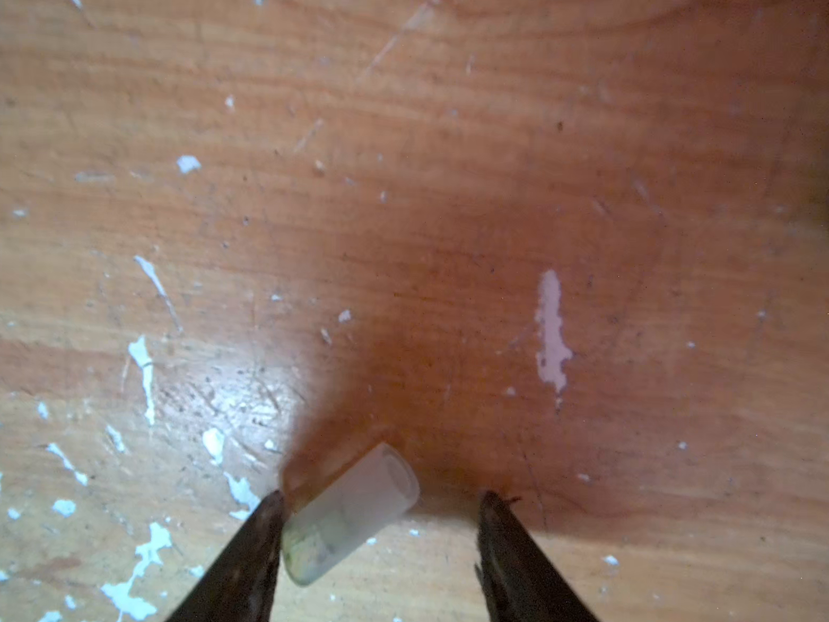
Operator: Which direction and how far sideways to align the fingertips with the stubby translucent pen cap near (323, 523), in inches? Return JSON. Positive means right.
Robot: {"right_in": -0.5}
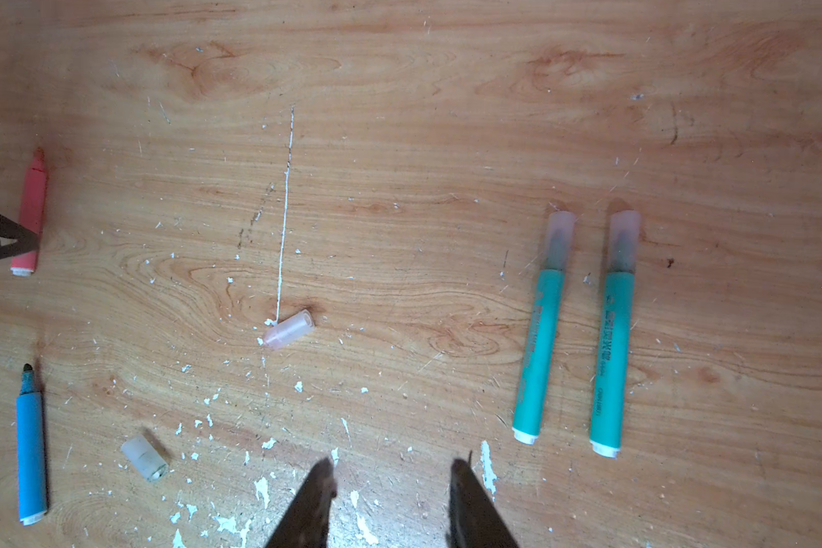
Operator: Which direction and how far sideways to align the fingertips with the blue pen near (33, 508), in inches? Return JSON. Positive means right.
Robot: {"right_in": -11.4}
